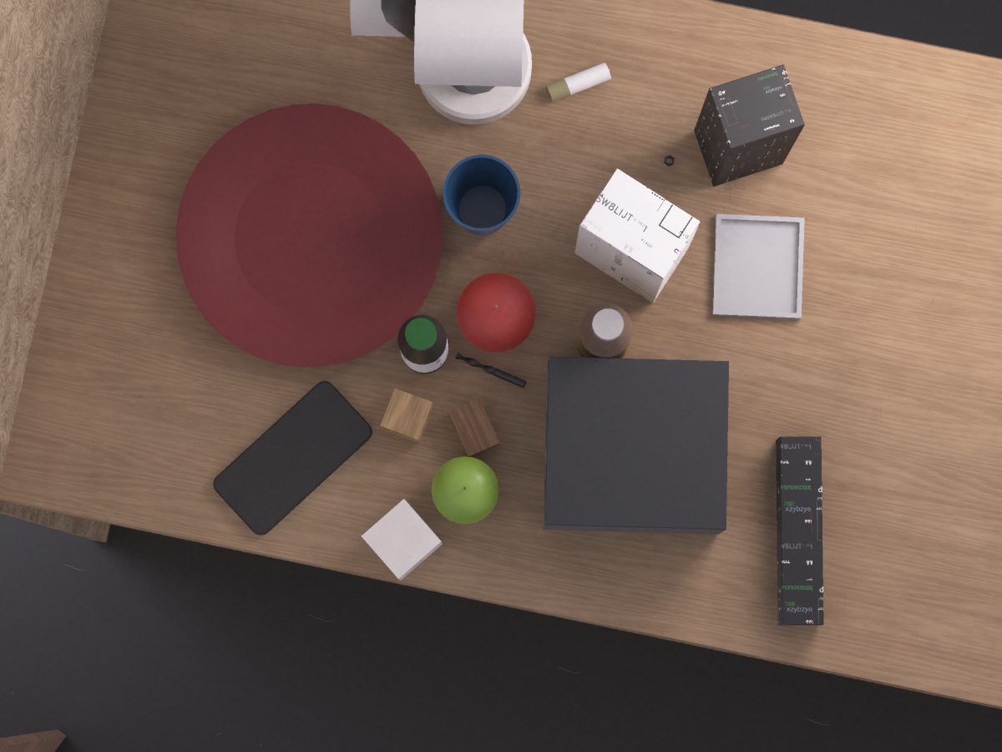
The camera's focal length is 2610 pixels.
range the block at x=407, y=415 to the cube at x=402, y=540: 0.13 m
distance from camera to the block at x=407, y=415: 2.60 m
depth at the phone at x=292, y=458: 2.62 m
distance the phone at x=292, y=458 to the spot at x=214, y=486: 0.08 m
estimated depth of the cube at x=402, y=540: 2.57 m
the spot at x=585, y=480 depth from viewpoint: 2.53 m
